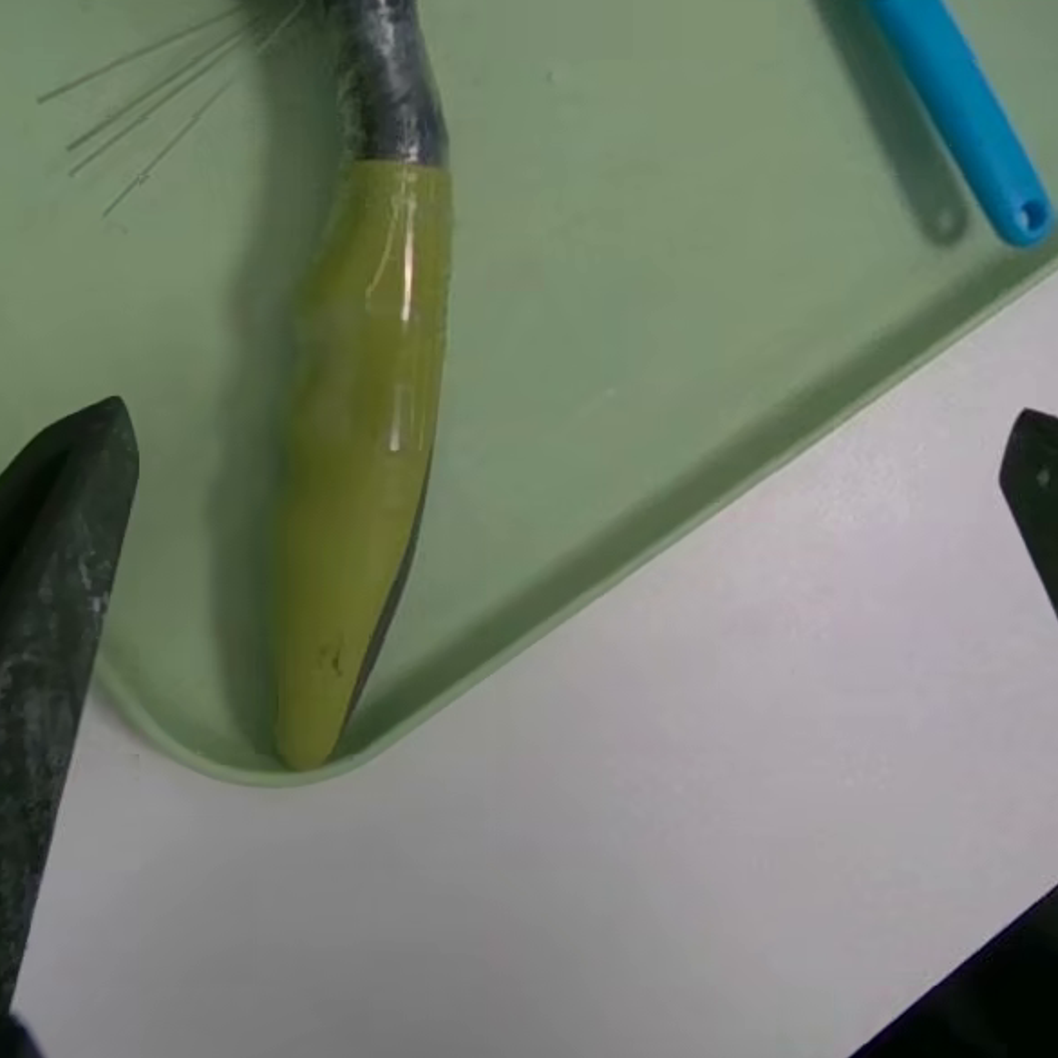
Operator: gripper aperture needed for the brush handle @ [369, 313]? Reply in plain English.
Robot: The span of the brush handle @ [369, 313] from edge to edge is 1.0 inches.
Operator: what length is the brush handle @ [369, 313]
Reply in plain English.
Robot: Measured along its longest side, the brush handle @ [369, 313] is about 4.3 inches.
Operator: Range to the brush handle @ [369, 313]? Reply in plain English.
Robot: From the viewpoint of this photo, the brush handle @ [369, 313] is 8.3 inches away.
